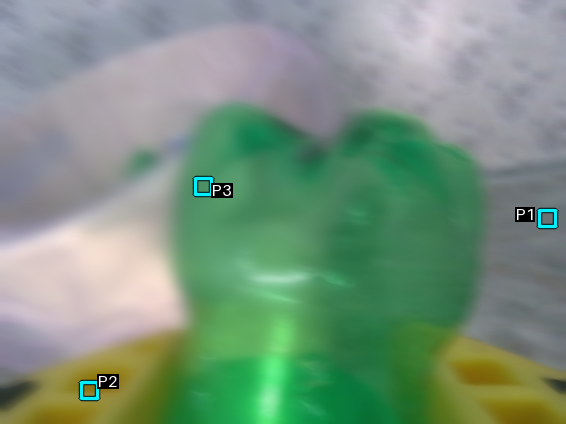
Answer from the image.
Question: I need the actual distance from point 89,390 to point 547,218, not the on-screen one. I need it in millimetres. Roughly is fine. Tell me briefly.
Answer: Around 494 mm, point to point.

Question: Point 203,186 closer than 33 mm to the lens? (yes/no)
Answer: No

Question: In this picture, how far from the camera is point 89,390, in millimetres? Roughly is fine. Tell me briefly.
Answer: 69 mm, roughly.

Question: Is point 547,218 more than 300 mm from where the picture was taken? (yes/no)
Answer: Yes

